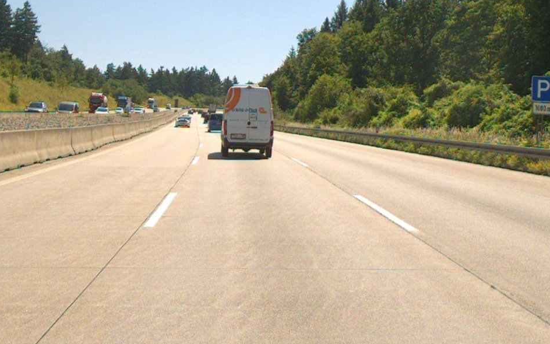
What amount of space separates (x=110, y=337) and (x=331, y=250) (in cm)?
481

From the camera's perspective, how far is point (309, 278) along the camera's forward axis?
9.30m

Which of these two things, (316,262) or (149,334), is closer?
(149,334)

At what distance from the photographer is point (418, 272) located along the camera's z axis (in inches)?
377

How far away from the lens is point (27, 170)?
85.3 ft

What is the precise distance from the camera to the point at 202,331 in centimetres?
688

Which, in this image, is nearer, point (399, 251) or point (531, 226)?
point (399, 251)

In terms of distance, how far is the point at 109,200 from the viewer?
688 inches

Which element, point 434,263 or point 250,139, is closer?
point 434,263

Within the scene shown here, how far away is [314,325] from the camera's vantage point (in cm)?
714

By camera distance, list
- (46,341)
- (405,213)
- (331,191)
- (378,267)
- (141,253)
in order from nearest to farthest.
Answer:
(46,341) → (378,267) → (141,253) → (405,213) → (331,191)

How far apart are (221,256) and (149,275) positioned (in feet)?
4.88

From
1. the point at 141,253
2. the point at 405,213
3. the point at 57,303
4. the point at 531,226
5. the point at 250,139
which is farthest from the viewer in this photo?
the point at 250,139

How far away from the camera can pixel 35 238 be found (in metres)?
12.1

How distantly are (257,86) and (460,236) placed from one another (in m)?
26.0

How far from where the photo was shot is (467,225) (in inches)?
552

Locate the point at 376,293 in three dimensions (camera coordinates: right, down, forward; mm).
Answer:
(907, 1029, 8456)

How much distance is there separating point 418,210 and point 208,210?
11.8 feet

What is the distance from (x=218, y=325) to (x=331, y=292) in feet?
5.39

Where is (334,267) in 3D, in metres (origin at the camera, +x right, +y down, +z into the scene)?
(0.62, 0.95, 9.87)

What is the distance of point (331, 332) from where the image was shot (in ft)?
22.5

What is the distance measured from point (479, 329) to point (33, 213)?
9.59 metres

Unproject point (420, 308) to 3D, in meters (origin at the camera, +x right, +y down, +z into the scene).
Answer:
(1.20, 1.07, 7.82)
